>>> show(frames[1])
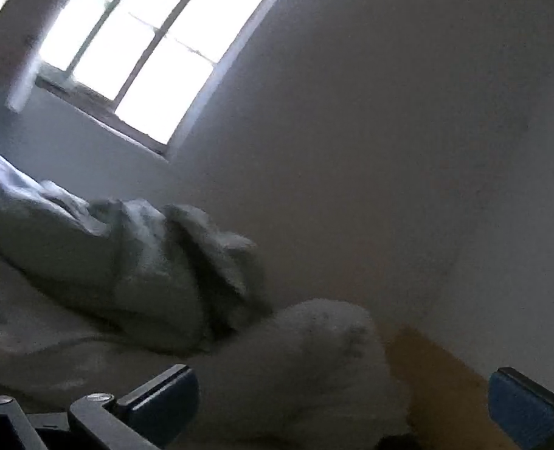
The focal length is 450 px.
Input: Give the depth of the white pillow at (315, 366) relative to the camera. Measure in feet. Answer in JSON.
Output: {"result_ft": 3.1}
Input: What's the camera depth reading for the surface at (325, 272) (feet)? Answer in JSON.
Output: {"result_ft": 4.9}
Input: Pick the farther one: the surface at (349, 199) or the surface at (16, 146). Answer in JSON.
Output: {"result": "surface at (349, 199)"}
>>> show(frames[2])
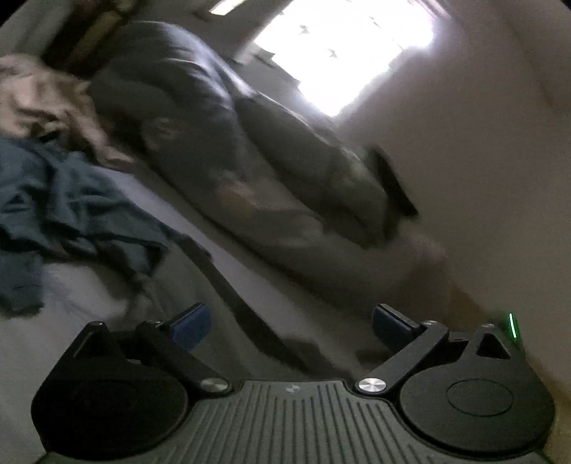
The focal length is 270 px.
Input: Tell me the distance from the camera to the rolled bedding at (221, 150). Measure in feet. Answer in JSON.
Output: {"result_ft": 1.8}
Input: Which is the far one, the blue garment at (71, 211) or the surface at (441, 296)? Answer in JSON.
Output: {"result": "surface at (441, 296)"}
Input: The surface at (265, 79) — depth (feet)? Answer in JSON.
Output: {"result_ft": 3.3}
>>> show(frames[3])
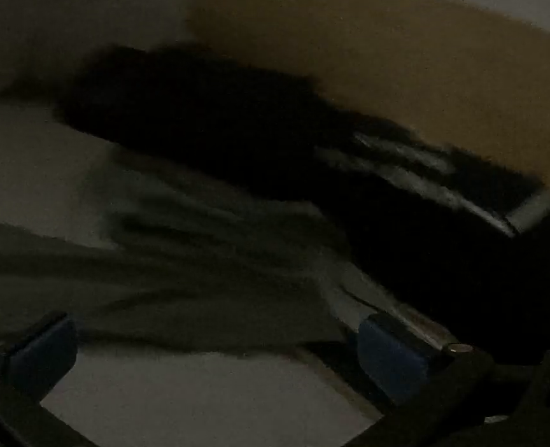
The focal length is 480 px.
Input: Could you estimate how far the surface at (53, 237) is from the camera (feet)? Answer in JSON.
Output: {"result_ft": 1.6}
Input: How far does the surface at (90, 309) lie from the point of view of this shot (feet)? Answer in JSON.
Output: {"result_ft": 1.3}
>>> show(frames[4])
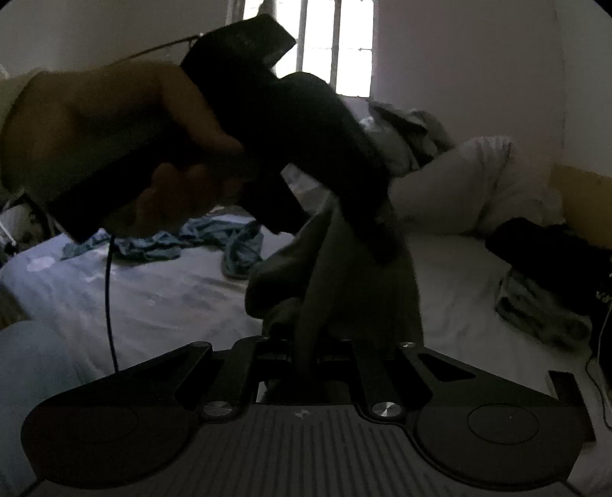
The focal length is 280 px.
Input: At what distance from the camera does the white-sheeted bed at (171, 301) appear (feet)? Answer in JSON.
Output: {"result_ft": 1.6}
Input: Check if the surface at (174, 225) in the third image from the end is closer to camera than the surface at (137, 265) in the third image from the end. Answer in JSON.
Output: {"result": false}
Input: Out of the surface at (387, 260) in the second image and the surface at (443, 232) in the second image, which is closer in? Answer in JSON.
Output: {"result": "surface at (387, 260) in the second image"}
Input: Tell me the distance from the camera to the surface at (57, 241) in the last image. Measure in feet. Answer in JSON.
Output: {"result_ft": 2.2}
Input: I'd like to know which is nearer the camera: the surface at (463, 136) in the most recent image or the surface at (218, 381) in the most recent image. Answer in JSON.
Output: {"result": "surface at (218, 381) in the most recent image"}
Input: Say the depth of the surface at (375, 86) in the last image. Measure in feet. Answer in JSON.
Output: {"result_ft": 4.1}
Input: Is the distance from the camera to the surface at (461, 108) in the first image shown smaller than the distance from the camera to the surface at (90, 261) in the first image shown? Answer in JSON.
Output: {"result": false}
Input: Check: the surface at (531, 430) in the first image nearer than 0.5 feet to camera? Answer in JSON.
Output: {"result": true}
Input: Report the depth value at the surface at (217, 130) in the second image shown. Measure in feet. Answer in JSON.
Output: {"result_ft": 1.8}
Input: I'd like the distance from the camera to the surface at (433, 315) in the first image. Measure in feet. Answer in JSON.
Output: {"result_ft": 5.2}
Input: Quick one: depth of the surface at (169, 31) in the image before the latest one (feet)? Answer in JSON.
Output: {"result_ft": 3.2}
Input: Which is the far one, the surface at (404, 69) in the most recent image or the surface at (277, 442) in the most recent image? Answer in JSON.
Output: {"result": "surface at (404, 69) in the most recent image"}
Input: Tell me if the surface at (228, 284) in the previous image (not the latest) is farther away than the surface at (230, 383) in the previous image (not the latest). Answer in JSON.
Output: {"result": true}
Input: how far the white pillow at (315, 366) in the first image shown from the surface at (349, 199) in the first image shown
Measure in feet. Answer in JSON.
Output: {"result_ft": 2.2}
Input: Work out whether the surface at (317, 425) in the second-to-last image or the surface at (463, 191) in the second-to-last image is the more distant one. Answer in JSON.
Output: {"result": "surface at (463, 191) in the second-to-last image"}
